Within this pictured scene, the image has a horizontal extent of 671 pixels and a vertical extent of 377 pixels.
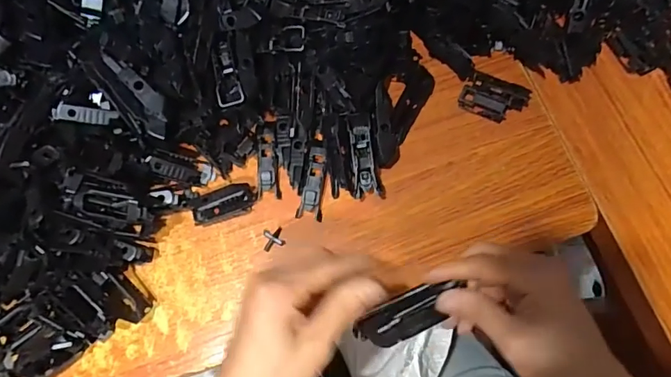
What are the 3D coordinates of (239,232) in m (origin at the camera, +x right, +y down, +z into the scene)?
(-0.079, 0.036, 0.382)

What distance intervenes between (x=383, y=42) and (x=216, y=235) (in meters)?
0.208

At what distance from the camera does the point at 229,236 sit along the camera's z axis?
0.381 m

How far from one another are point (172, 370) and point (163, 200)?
133 millimetres

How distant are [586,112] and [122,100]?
1.245 feet

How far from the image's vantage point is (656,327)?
352 mm

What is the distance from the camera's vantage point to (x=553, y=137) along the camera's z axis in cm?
38.7

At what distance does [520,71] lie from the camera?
405mm

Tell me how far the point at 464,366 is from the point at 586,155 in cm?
23.3

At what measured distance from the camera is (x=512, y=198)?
0.377 meters

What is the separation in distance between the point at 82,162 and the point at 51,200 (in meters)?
0.035

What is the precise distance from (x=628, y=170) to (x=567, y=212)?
6.4 centimetres

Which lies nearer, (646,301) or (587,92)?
(646,301)

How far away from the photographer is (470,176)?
0.384 metres

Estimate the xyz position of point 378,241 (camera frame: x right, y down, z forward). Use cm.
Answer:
(3.5, 4.3, 37.3)

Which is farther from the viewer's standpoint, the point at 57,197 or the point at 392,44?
the point at 392,44

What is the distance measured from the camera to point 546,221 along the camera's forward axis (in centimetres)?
36.9

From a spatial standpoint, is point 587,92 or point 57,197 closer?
point 57,197

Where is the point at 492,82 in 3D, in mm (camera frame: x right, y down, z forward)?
(134, -91, 396)

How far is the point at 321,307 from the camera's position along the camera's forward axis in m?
0.274

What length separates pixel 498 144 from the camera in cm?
39.0
